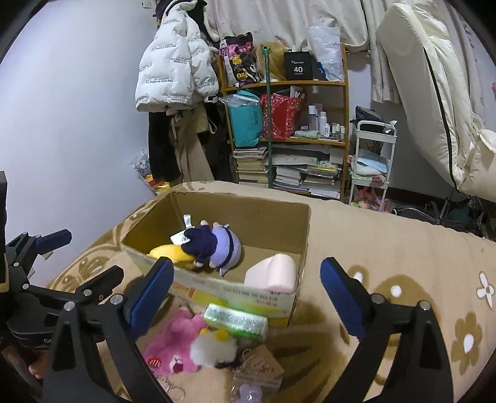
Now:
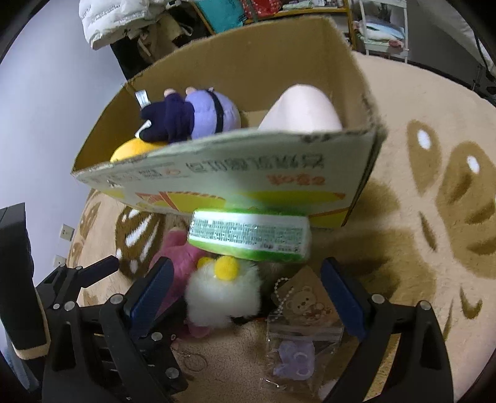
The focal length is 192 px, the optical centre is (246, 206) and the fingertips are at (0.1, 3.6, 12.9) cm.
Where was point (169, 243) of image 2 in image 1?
[179, 316]
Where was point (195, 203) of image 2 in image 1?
[207, 299]
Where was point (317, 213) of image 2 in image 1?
[273, 317]
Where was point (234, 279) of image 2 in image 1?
[224, 341]
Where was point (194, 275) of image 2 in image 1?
[199, 337]
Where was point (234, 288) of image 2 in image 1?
[223, 346]
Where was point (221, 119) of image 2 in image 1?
[231, 252]
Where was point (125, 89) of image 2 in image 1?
[169, 197]
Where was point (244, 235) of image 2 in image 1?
[235, 321]
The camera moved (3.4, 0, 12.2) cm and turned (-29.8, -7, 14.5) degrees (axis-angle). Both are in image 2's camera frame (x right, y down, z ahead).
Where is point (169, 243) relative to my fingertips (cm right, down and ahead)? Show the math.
Match in image 1: (179, 316)
Lens distortion: significant, but it mostly cancels in the depth
With the camera's turn undone = (179, 316) rotated by (29.8, 7, -14.5) degrees = (225, 214)
Disparity in x = 225 − 169 = 56 px
Pixels from centre = 225 − 246 = -21 px
Depth = (focal length × move right − pixels from centre × move ahead) ÷ disparity = (192 × 3.4 − (-21) × 12.2) ÷ 56 = (652.8 − (-256.2)) ÷ 56 = 909 ÷ 56 = 16.2 cm
Right of the camera ≈ -7.0 cm
Down from the camera ≈ 3.4 cm
Offset = (right, down, depth) − fingertips = (-7.0, 3.4, 16.2) − (0.1, 3.6, 12.9) = (-7.1, -0.2, 3.3) cm
Would the fingertips close on that exact spot? no
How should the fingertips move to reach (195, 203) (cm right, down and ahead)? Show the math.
Match in image 1: (207, 299)
Lens distortion: significant, but it mostly cancels in the depth
With the camera's turn undone = (207, 299) rotated by (29.8, 7, -14.5) degrees = (244, 196)
Disparity in x = 244 − 195 = 49 px
Pixels from centre = 244 − 246 = -2 px
Depth = (focal length × move right − pixels from centre × move ahead) ÷ disparity = (192 × 3.4 − (-2) × 12.2) ÷ 49 = (652.8 − (-24.4)) ÷ 49 = 677.2 ÷ 49 = 13.8 cm
Right of the camera = (x − centre x) × depth ÷ focal length = (195 − 246) × 13.8 ÷ 192 = -3.7 cm
Down from the camera = (y − centre y) × depth ÷ focal length = (203 − 206) × 13.8 ÷ 192 = -0.2 cm
Offset = (right, down, depth) − fingertips = (-3.7, -0.2, 13.8) − (0.1, 3.6, 12.9) = (-3.8, -3.8, 0.9) cm
Would the fingertips close on that exact spot? no
